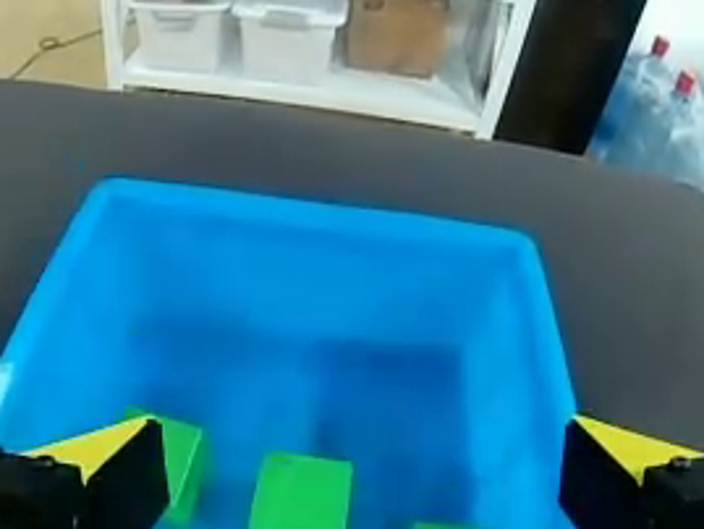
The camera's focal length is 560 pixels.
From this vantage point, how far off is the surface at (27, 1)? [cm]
209.2 centimeters
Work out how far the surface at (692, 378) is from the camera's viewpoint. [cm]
25.2 centimeters
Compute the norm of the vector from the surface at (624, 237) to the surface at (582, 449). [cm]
25.9 centimeters
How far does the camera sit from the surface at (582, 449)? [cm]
10.9 centimeters
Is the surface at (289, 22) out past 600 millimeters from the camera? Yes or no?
yes
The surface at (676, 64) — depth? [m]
1.608 meters
